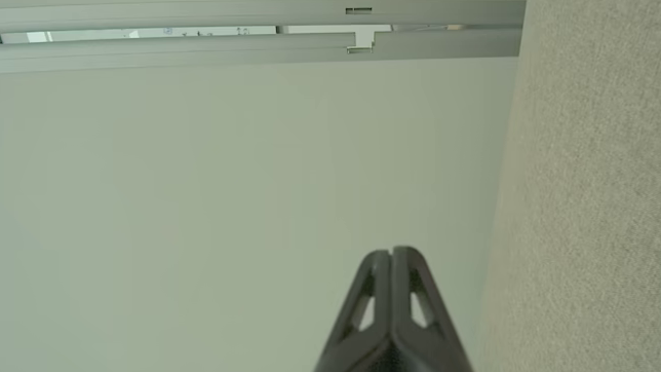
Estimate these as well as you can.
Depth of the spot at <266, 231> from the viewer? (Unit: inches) 32.1
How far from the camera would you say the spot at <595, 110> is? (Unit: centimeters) 24.8
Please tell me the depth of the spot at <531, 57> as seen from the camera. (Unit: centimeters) 35.8
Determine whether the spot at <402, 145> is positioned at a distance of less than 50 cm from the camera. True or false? False.
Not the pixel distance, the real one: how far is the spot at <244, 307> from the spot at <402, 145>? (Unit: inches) 15.6
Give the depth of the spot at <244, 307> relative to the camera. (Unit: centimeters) 88.5
